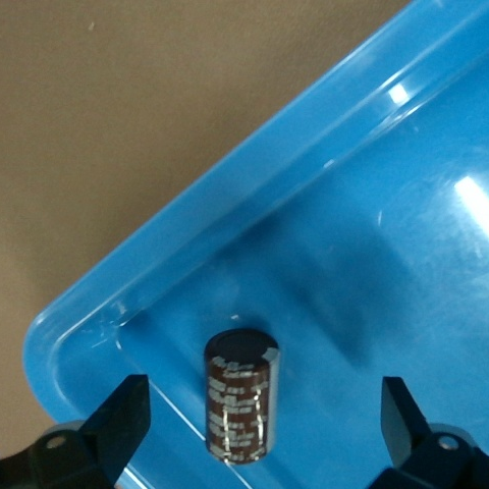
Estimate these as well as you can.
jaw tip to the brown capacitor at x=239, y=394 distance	0.022 meters.
